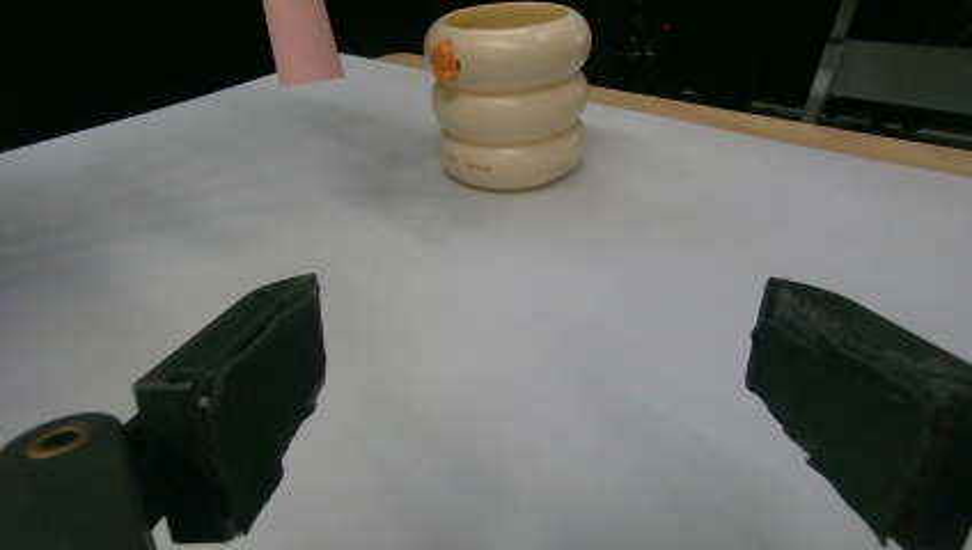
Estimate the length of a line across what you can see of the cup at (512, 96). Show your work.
True size ≈ 9.6 cm
Opposite edges: (432, 96), (585, 96)
Size in the image = 585 - 432 = 153 px
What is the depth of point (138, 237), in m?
0.32
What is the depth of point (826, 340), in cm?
7.2
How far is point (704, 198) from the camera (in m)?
0.31
